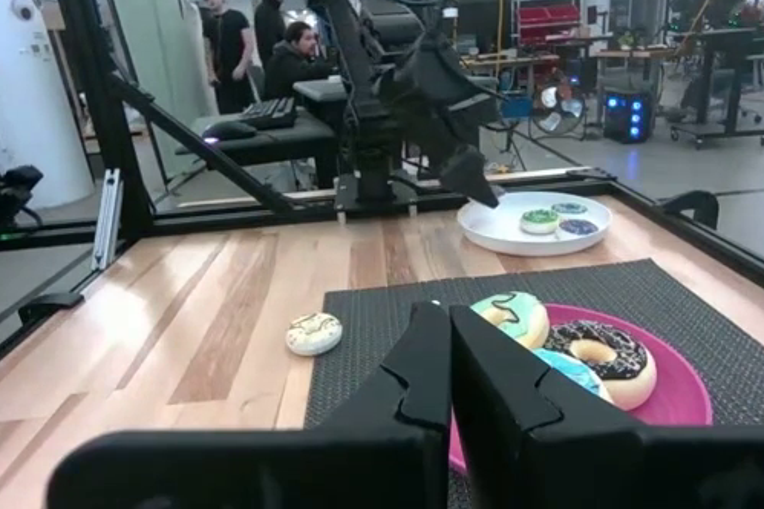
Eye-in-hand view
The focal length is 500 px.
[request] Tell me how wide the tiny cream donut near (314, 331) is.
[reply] 47 mm
